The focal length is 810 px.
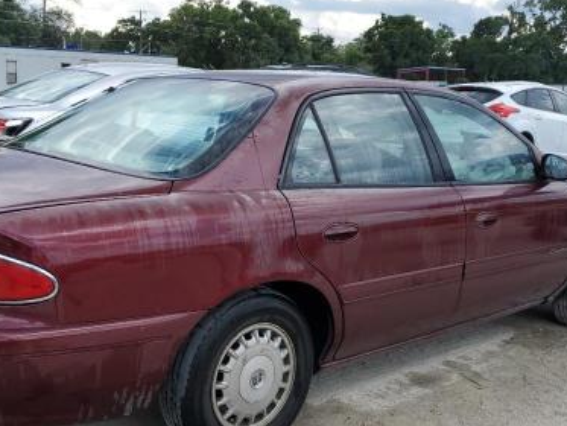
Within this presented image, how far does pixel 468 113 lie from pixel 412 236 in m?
1.01

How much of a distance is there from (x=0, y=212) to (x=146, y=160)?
2.55 ft

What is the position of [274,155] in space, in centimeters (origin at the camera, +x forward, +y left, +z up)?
(339, 4, 24)

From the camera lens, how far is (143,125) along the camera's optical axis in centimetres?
366

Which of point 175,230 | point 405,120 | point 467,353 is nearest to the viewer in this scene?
point 175,230

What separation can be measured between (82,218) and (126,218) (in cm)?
16

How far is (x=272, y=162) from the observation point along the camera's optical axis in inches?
133

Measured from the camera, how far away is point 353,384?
4283mm

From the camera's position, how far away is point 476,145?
4.47 meters

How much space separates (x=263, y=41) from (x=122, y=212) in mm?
78826

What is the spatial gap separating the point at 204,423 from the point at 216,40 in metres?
78.4

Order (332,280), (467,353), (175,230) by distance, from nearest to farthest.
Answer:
(175,230), (332,280), (467,353)

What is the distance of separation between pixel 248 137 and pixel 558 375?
2420 millimetres

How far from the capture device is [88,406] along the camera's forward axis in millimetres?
2808

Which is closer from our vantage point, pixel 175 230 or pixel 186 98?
pixel 175 230

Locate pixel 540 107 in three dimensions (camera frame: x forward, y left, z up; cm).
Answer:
(1293, -395, 162)

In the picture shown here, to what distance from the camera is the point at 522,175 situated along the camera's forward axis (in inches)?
183

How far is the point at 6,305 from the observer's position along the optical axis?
8.61 ft

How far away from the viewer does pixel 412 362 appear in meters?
4.63

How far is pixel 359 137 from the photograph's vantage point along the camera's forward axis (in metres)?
3.82

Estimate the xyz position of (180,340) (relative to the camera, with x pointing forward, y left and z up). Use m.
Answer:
(2.97, 0.38, -0.47)

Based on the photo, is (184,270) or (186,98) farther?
(186,98)
